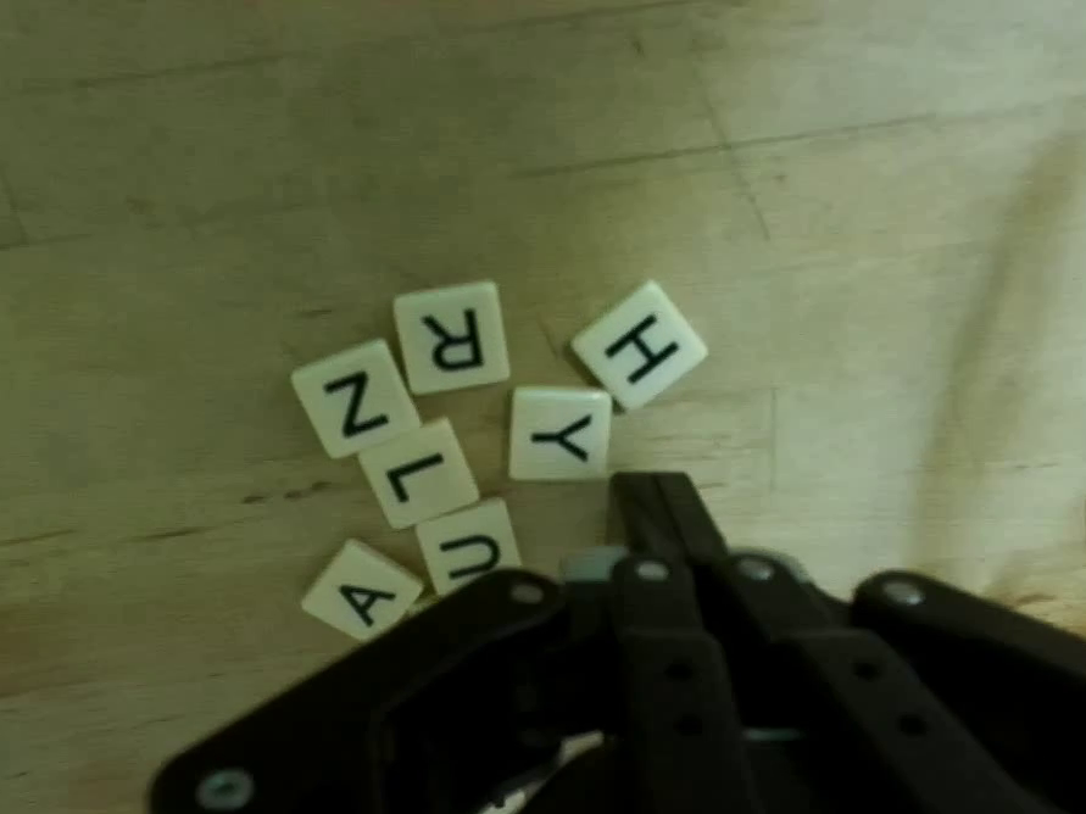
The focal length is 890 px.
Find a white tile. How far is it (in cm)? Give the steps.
Location: (638, 349)
Edge pixels: (599, 380), (682, 316)
Apparent span = √((682 − 599)² + (380 − 316)²) = 105 px
Physical span ≈ 1.9 cm
Distance = focal length × physical span ÷ apparent span = 890 × 1.9 ÷ 105 = 16.1 cm
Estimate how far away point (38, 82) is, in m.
0.142
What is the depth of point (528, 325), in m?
0.165
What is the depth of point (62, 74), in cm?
14.2
